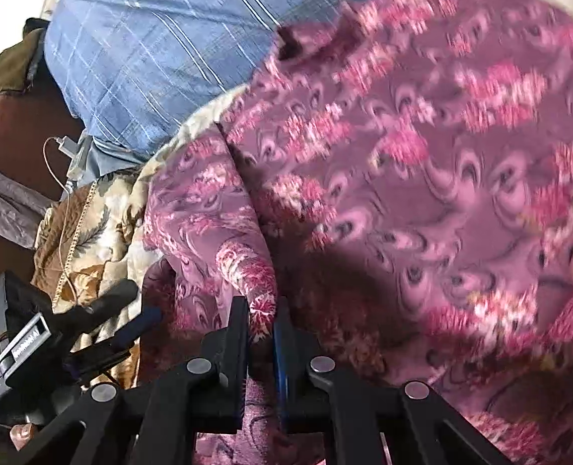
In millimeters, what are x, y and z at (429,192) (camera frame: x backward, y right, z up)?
(-152, 76, 20)

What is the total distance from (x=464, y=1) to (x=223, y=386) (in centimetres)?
29.2

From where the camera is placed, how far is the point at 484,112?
0.140 m

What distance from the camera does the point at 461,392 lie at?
0.347ft

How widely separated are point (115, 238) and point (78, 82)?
14.48 inches

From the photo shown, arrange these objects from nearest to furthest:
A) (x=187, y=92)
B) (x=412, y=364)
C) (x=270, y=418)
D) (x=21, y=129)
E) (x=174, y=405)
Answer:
(x=174, y=405), (x=270, y=418), (x=412, y=364), (x=187, y=92), (x=21, y=129)

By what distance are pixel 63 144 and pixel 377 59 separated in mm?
738

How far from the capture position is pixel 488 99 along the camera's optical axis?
0.458 feet

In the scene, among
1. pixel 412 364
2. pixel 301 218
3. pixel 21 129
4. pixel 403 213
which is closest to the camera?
pixel 412 364

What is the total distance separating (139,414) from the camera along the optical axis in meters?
0.063

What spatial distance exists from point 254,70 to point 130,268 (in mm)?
323

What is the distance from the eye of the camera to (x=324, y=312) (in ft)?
0.552

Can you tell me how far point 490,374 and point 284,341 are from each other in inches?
3.54

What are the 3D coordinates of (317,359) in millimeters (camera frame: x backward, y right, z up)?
(-84, 10, -36)

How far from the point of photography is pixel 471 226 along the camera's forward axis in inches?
5.06

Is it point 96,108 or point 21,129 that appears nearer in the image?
point 96,108

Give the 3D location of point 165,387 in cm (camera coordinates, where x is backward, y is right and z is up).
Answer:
(-6.9, -3.0, -4.0)

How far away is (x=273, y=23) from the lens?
0.316 metres

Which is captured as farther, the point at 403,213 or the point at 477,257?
the point at 403,213

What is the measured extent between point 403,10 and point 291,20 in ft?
0.491

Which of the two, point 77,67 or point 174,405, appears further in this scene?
point 77,67

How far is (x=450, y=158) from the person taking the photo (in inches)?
5.88

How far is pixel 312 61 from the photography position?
26.1 centimetres
